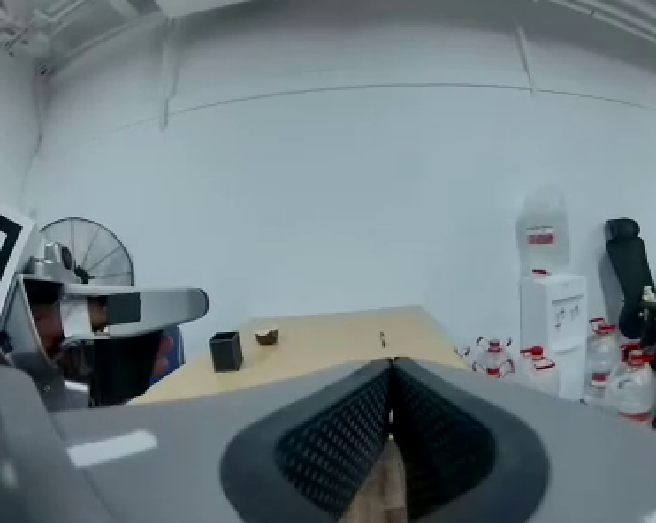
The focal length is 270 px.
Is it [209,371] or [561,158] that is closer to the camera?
[209,371]

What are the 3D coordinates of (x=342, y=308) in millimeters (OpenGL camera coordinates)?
(79, -278, -1596)

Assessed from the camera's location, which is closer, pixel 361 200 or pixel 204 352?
pixel 204 352

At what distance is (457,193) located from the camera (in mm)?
1448

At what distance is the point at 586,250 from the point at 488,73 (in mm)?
1461

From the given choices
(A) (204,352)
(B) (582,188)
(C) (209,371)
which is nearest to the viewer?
(C) (209,371)

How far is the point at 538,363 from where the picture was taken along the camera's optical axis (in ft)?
3.544

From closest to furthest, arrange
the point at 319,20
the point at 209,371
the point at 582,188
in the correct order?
the point at 209,371, the point at 582,188, the point at 319,20

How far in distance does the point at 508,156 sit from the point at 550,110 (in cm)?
57.4

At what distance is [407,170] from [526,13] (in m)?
1.845

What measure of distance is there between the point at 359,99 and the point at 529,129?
1186 mm

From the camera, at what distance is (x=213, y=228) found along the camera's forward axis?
168.9cm

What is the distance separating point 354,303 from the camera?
5.193ft

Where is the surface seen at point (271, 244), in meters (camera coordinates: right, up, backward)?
(-0.341, 0.097, -1.635)

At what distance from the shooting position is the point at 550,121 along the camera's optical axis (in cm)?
129.6

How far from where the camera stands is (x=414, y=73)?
143.7cm

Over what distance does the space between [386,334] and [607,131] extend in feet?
7.503

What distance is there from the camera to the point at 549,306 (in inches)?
44.99

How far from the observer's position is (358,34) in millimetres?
1478

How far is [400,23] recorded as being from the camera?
1.426 m

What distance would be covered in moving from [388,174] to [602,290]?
1.800 m

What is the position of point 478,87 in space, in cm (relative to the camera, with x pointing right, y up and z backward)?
(96.4, 117.2, -137.0)

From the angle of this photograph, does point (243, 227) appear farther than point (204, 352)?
Yes
